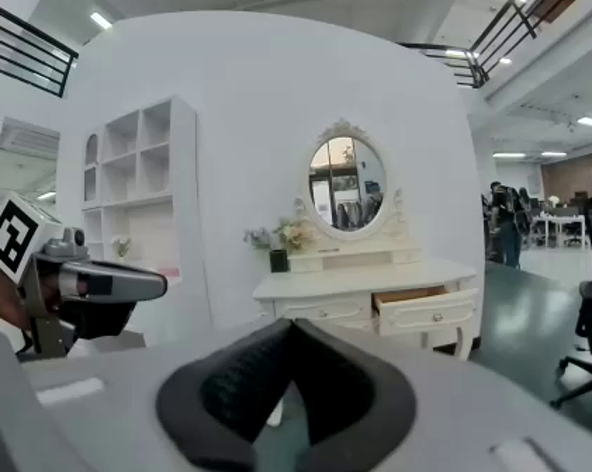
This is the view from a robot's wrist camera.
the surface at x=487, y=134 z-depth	278.8 centimetres.
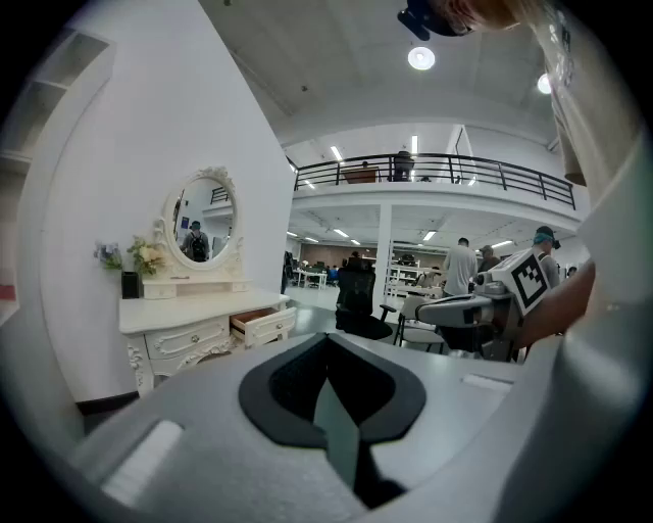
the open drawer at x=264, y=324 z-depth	74.3 centimetres.
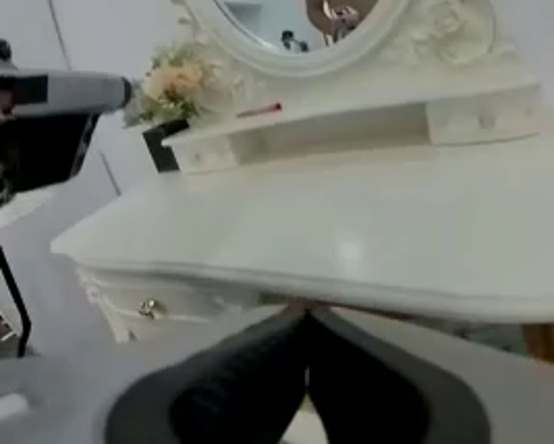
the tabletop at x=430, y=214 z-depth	32.4 centimetres.
